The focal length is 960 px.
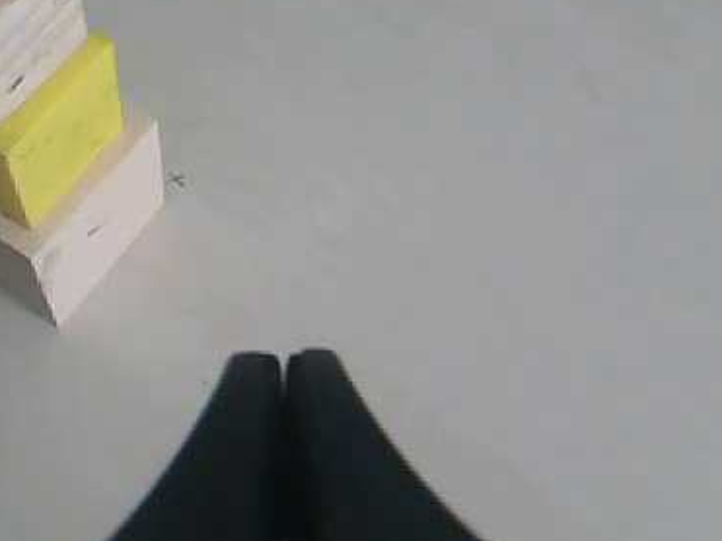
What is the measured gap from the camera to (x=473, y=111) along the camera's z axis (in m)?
0.524

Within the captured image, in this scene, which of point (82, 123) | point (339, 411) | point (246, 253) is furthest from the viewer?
point (246, 253)

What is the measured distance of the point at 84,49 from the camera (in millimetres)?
341

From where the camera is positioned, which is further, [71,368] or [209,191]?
[209,191]

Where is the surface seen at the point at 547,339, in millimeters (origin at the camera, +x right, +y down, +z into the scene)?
(88, 32, 475)

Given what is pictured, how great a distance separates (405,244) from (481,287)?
0.138ft

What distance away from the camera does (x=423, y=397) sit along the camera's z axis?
17.93 inches

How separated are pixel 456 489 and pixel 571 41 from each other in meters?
0.264

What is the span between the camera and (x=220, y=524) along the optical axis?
0.080 metres

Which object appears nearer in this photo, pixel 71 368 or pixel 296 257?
pixel 71 368

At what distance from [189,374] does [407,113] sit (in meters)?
0.184

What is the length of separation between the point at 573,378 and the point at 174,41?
27.1 cm

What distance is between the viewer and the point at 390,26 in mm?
540

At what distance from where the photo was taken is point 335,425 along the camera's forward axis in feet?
0.322

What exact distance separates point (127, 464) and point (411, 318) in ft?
0.484

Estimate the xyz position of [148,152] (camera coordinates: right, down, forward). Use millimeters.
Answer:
(-95, -52, 421)

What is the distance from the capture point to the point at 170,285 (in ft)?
1.511

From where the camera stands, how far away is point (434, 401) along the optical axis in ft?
1.494

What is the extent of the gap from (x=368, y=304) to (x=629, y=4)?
25.1cm

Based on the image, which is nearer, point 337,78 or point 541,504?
point 541,504

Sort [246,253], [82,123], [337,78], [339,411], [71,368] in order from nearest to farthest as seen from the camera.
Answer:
[339,411]
[82,123]
[71,368]
[246,253]
[337,78]

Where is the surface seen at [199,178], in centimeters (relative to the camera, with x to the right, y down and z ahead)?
(-8.3, -4.7, 48.5)

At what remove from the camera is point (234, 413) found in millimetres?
99
